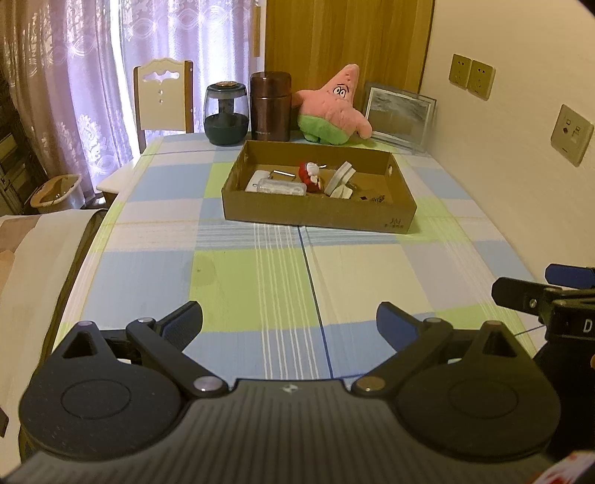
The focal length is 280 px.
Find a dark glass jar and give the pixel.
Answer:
(225,114)

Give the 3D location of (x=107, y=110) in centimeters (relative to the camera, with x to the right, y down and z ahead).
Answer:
(-112.1, -77.5, 129.9)

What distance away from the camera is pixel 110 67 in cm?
112.4

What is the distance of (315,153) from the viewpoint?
0.61m

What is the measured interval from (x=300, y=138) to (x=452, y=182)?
0.44m

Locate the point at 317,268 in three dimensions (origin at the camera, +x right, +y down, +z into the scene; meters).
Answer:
(0.041, 0.048, 0.416)

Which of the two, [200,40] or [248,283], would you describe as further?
[200,40]

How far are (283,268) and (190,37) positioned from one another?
147.9cm

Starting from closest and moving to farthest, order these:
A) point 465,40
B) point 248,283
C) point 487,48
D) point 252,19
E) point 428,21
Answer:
point 248,283 → point 487,48 → point 465,40 → point 428,21 → point 252,19

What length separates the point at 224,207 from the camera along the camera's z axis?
464mm

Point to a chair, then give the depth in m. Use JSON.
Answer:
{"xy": [164, 101], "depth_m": 1.175}

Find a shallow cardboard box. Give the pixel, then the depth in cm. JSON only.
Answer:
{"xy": [316, 214], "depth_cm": 46.2}

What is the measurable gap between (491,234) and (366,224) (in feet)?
1.03

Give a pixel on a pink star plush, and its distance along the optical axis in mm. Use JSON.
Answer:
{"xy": [335, 108], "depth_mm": 653}

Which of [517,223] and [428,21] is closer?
[517,223]

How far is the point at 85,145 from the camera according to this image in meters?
1.41

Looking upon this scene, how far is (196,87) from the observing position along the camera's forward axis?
1327 mm

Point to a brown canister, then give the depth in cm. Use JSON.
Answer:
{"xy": [270, 106], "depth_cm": 65.1}

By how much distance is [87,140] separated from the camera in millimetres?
1391

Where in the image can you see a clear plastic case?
[281, 186]

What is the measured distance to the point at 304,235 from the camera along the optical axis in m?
0.47

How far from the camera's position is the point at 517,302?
13.2 centimetres

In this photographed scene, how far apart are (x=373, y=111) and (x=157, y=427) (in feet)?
2.82
